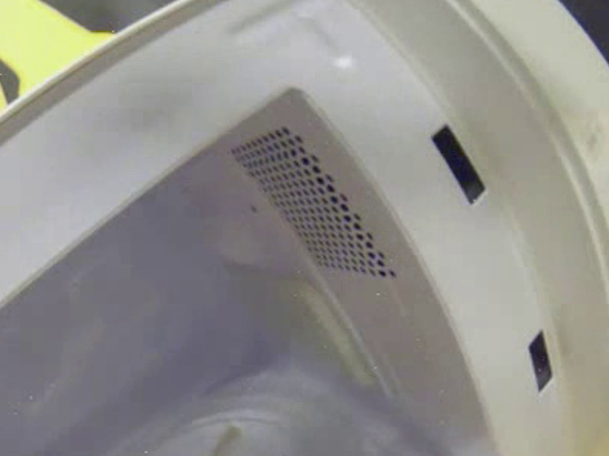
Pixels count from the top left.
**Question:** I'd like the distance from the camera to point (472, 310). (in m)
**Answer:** The camera is 0.140 meters from point (472, 310).

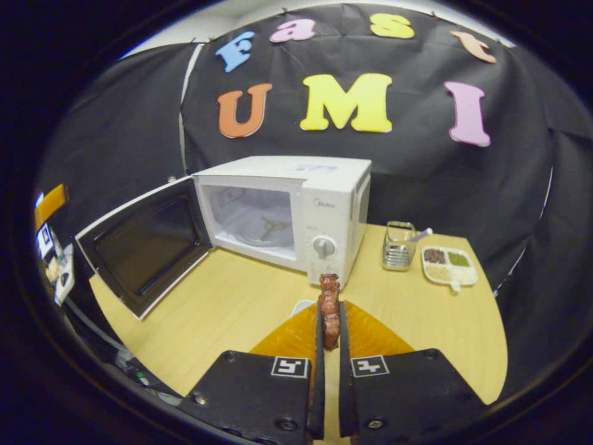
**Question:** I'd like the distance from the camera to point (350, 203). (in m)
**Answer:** The camera is 0.295 meters from point (350, 203).

